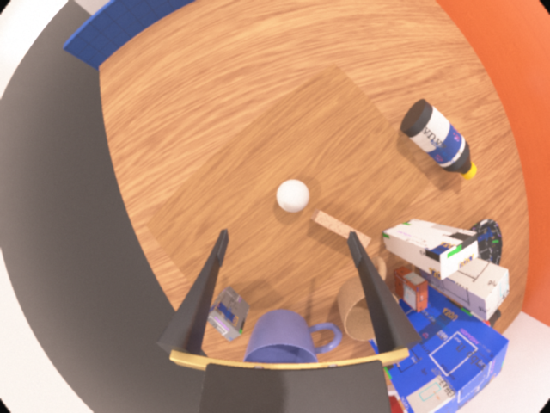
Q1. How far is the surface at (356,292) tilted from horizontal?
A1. ~86°.

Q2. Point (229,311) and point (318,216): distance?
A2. ~16.3 cm.

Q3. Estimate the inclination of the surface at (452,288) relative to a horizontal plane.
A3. ~90°.

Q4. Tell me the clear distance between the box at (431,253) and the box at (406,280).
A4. ~4.1 cm.

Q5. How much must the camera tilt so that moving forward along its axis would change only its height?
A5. ~4°.

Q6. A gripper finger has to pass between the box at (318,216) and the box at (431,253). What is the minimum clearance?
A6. ~3.2 cm.

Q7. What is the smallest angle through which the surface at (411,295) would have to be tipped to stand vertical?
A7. ~0°.

